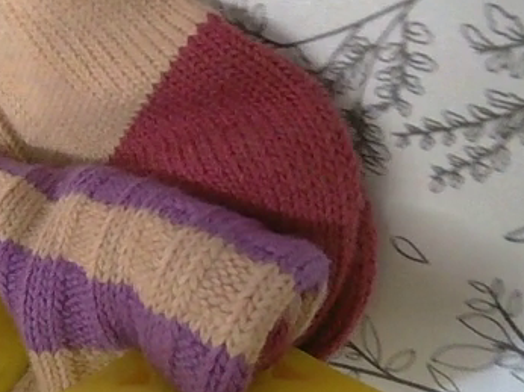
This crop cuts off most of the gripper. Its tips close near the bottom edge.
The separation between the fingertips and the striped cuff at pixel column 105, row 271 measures 2.6 cm.
